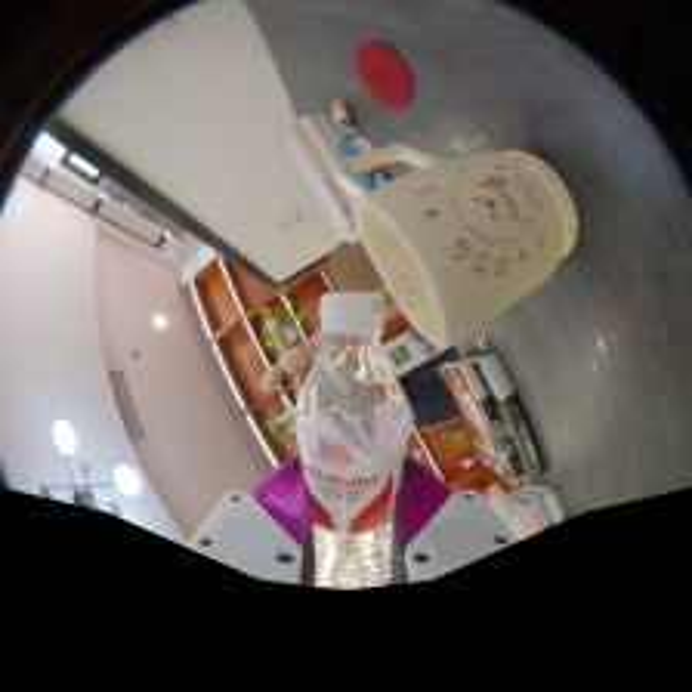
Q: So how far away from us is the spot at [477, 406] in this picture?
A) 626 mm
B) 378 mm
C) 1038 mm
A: B) 378 mm
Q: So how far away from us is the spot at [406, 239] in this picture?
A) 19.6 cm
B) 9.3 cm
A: B) 9.3 cm
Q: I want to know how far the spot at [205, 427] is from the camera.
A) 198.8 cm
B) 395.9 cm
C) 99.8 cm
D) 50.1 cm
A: A) 198.8 cm
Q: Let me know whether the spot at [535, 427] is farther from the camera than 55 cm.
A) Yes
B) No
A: B) No
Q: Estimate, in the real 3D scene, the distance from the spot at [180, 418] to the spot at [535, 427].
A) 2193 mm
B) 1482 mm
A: A) 2193 mm
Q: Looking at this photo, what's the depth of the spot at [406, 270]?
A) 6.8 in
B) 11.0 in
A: A) 6.8 in
